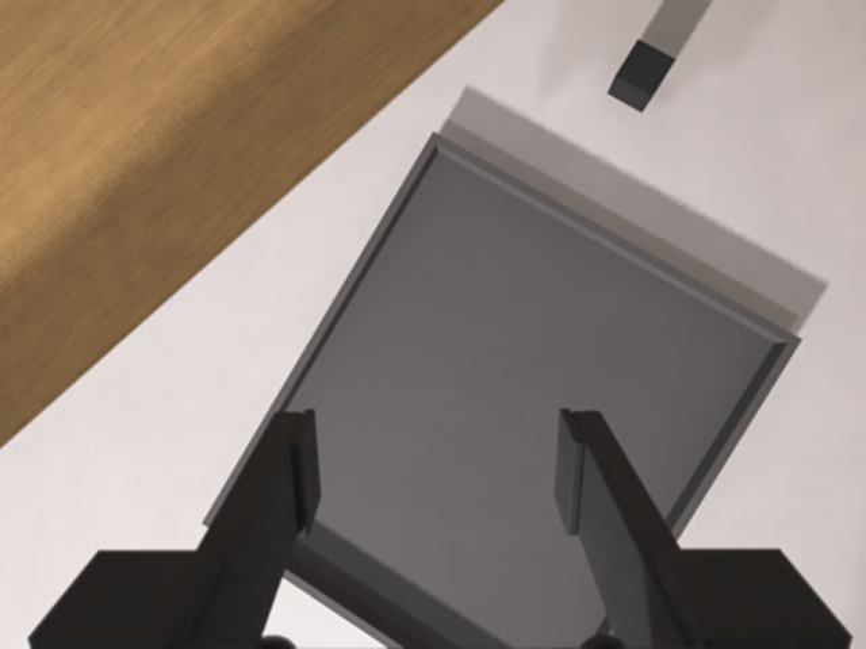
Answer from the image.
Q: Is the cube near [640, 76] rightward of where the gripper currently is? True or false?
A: true
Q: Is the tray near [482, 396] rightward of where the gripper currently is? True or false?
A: true
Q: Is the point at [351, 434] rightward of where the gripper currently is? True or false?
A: false
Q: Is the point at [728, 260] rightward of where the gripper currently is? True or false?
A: true
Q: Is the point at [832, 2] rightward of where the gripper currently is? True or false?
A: true
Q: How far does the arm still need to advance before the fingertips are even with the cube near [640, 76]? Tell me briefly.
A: The along-axis distance from the fingertips to the cube near [640, 76] works out to 24.7 centimeters.
